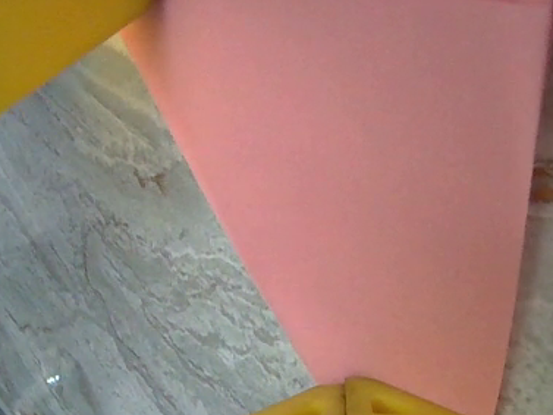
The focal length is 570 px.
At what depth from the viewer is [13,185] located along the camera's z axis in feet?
0.606

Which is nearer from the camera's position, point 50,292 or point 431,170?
point 431,170

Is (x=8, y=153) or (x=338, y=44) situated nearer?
(x=338, y=44)

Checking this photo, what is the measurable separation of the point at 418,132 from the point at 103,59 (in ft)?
0.254

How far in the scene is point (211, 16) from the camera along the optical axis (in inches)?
3.55

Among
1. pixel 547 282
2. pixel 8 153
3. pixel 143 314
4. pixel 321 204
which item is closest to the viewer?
pixel 547 282

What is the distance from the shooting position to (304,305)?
0.096m

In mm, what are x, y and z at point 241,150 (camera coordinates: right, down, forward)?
(-6, -9, 96)

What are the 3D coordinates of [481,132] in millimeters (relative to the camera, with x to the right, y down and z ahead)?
(23, -8, 62)

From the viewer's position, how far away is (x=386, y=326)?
8.4 centimetres

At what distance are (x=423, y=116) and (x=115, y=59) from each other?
0.239 feet

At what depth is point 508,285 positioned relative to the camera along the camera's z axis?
0.066 meters

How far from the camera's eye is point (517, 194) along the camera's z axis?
0.202ft

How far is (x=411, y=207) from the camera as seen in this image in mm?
73

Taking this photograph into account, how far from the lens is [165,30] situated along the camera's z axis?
0.328 ft

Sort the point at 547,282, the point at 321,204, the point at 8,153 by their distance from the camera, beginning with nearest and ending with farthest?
the point at 547,282 → the point at 321,204 → the point at 8,153

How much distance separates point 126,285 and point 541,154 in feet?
0.369

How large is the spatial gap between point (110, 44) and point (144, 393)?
0.094 m

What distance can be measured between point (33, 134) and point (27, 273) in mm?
62

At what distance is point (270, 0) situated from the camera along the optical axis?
0.080 metres

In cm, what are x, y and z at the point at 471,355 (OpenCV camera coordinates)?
(2.6, 2.0, 7.4)

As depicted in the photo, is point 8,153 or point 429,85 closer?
point 429,85

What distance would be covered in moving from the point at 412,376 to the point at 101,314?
10.7 cm
